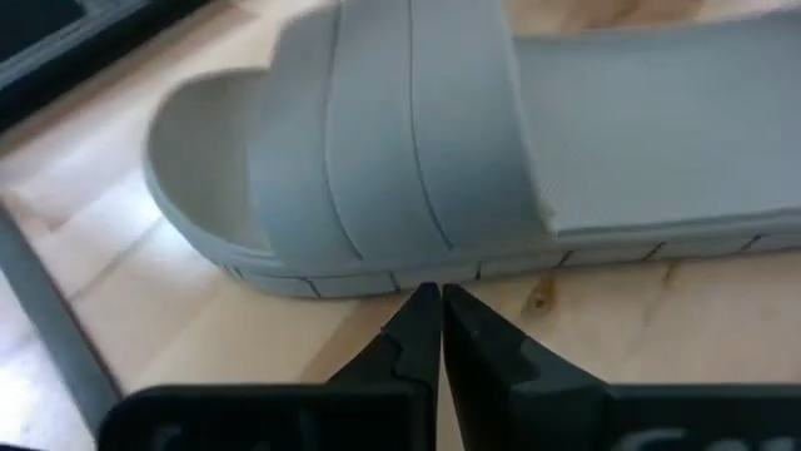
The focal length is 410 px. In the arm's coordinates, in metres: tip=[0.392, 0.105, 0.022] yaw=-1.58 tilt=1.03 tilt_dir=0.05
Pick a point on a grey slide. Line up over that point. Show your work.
Grey slide: pixel (441, 149)
Where the gripper would land: (443, 330)
Error right in the picture ≈ 0.002 m
Error up in the picture ≈ 0.024 m
Picture right, in the arm's axes = (cos(yaw), sin(yaw)) = (cos(-1.58), sin(-1.58)) = (-0.009, -1.000)
Picture up, in the arm's axes = (-sin(yaw), cos(yaw)) = (1.000, -0.009)
Move = error right · picture right + error up · picture up = 0.002 · (-0.009, -1.000) + 0.024 · (1.000, -0.009) = (0.024, -0.002) m
New position = tip + move = (0.392, 0.105) + (0.024, -0.002) = (0.416, 0.103) m
Distance to move = √(0.024² + (-0.002)²) = 0.024 m
Lined up before moving (within 0.02 m)? 0.024 ≥ 0.02, so no
